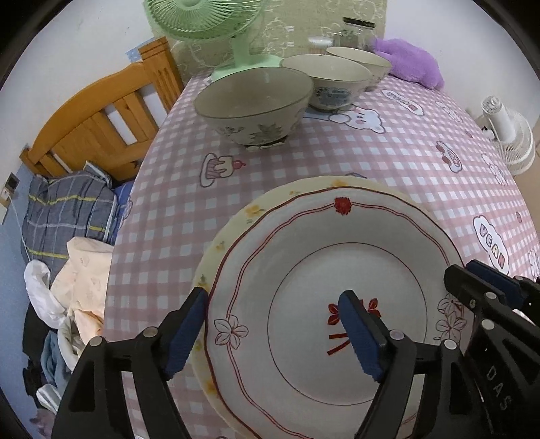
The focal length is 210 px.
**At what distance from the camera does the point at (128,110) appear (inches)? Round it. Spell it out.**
seventeen inches

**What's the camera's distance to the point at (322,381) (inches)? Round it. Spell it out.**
four inches

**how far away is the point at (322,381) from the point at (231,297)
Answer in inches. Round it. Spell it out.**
three inches

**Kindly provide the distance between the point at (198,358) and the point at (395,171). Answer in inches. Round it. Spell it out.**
ten inches

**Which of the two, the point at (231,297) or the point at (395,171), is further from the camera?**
the point at (395,171)

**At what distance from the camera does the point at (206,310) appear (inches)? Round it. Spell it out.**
four inches

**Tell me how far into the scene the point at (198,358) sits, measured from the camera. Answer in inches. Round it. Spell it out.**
four inches

